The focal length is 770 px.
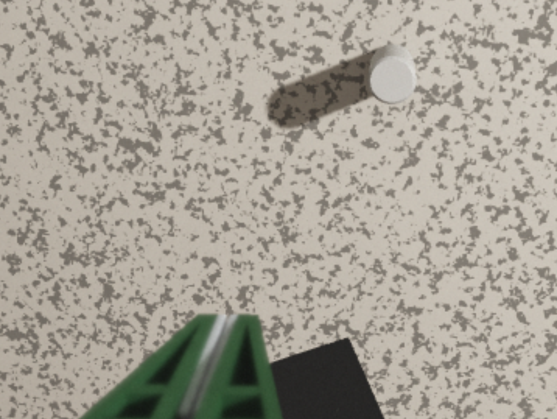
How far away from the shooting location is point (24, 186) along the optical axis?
1.390 feet

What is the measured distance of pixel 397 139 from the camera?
1.265 ft

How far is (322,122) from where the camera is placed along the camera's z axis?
1.274ft

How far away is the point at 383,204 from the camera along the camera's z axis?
39.8 centimetres

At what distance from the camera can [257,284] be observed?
42.3cm

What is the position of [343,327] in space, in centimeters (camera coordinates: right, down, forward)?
(3.6, 6.5, 42.4)

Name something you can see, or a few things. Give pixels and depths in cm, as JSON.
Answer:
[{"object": "cylinder", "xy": [391, 73], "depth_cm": 33.0}]

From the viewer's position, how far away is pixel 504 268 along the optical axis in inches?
15.72

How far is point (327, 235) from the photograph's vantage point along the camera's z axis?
1.338 ft

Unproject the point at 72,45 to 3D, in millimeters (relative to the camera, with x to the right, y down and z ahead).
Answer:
(-104, -83, 395)

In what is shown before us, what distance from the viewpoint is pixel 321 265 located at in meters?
0.414
